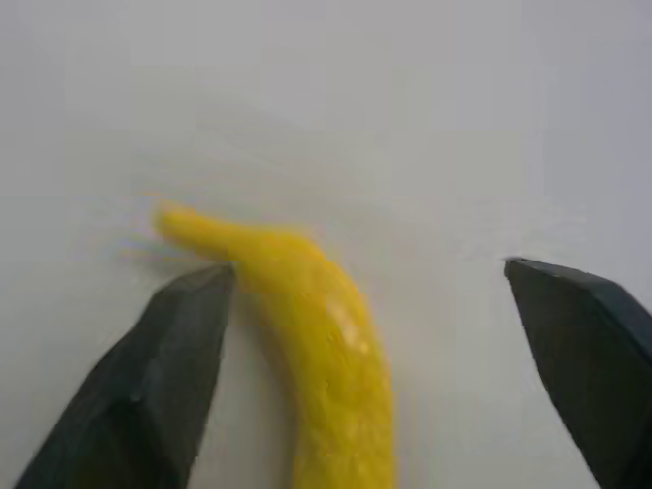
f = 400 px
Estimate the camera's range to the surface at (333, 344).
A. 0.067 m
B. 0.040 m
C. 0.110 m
C. 0.110 m

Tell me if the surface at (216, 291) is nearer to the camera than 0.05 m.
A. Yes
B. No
B. No

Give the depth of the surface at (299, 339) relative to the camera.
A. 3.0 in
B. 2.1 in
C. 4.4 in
C. 4.4 in

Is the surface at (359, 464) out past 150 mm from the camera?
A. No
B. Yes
A. No

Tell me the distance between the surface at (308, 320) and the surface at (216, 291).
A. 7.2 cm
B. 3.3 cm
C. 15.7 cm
B. 3.3 cm

